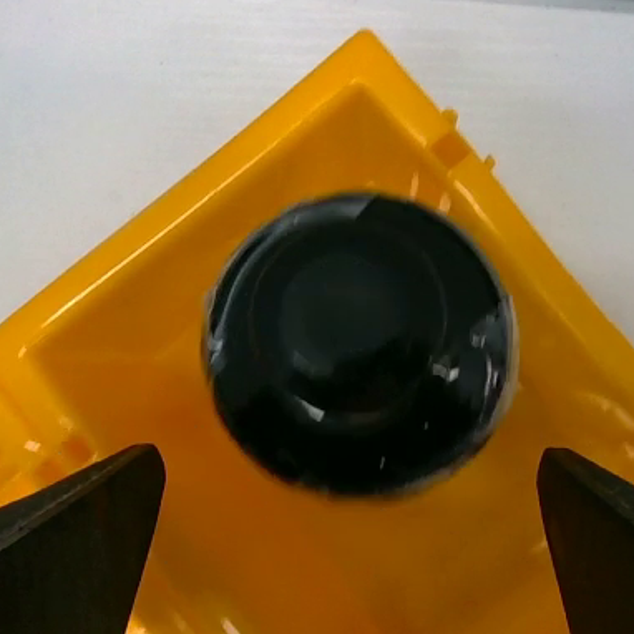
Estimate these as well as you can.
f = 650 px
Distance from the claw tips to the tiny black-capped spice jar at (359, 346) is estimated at 5 cm.
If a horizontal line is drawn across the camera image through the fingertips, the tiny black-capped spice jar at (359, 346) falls above it.
